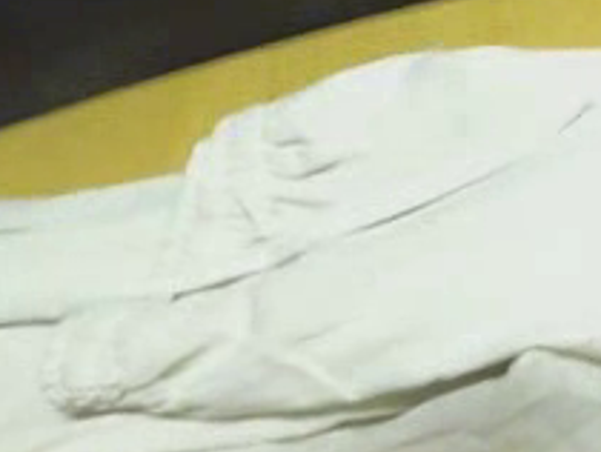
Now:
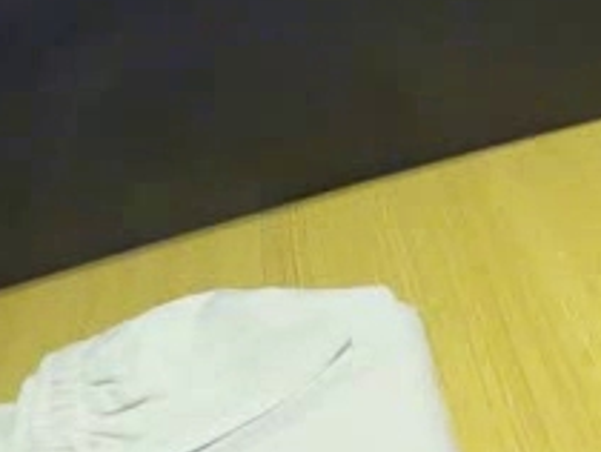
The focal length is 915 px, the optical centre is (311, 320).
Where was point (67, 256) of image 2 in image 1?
[251, 32]
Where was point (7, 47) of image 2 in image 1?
out of view
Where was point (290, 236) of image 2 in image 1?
[507, 13]
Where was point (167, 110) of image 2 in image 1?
out of view
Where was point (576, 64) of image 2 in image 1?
out of view
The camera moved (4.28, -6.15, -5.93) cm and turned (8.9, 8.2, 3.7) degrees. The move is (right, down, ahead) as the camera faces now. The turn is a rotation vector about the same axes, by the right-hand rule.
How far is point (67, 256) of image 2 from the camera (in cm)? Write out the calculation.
Match in image 1: (251, 32)
Lens distortion: too large to triangulate
Estimated depth: about 61.8 cm
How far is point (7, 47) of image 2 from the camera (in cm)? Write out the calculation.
Match in image 1: out of view, so can't triangulate
Estimated depth: about 48.7 cm
